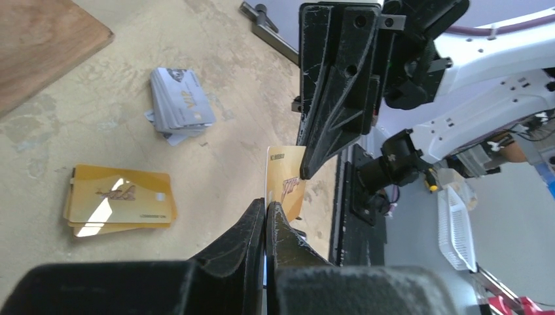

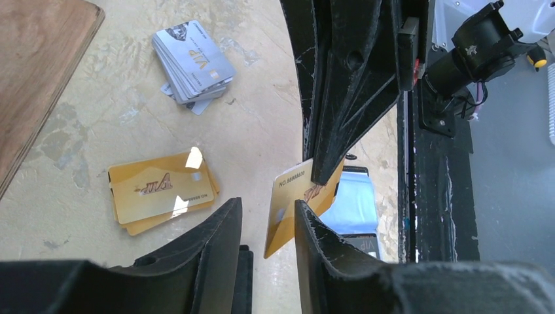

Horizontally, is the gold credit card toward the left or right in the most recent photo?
left
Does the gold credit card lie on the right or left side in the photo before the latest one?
left
